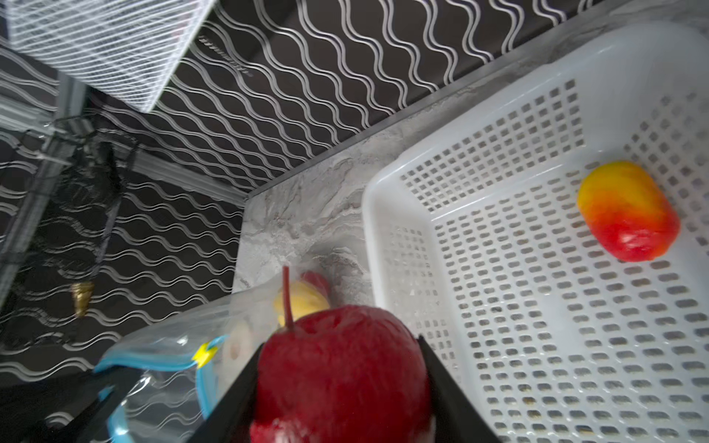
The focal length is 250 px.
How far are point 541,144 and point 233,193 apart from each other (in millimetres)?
753

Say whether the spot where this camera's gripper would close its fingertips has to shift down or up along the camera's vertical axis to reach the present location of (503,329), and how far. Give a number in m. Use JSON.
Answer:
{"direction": "down", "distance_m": 0.063}

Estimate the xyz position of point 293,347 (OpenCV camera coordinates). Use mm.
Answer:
(-14, 36, 71)

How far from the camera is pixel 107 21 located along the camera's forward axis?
20.8 centimetres

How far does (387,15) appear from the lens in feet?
1.079

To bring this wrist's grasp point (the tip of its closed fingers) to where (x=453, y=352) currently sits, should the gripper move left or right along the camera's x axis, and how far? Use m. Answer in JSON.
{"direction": "right", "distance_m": 0.121}

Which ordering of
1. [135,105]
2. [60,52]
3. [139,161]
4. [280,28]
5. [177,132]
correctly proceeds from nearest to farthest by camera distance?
[60,52]
[135,105]
[280,28]
[177,132]
[139,161]

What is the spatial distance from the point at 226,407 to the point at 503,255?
11.66 inches

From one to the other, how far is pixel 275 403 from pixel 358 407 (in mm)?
22

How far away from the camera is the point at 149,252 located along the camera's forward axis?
602 mm

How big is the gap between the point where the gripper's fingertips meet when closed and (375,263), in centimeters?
17.3

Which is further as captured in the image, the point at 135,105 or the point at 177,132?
the point at 177,132

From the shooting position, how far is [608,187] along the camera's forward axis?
0.670 ft

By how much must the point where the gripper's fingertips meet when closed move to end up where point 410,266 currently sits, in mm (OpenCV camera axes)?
(79, 5, 189)

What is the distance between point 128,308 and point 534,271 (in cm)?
74.9

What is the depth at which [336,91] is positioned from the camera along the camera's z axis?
0.442m

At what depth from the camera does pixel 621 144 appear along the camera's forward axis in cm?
22.5

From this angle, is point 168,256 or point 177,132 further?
point 168,256

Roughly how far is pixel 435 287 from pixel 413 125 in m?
0.249

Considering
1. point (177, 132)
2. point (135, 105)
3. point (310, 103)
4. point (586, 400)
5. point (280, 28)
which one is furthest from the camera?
point (177, 132)

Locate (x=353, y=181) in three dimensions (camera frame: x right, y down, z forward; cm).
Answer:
(2.1, -5.9, 46.9)

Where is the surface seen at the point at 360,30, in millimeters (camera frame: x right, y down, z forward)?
(27, -243, 347)

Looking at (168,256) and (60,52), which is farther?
(168,256)

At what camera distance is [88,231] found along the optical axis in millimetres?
529

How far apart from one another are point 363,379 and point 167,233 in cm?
73.6

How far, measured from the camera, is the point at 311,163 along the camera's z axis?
23.50 inches

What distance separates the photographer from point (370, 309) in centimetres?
7.9
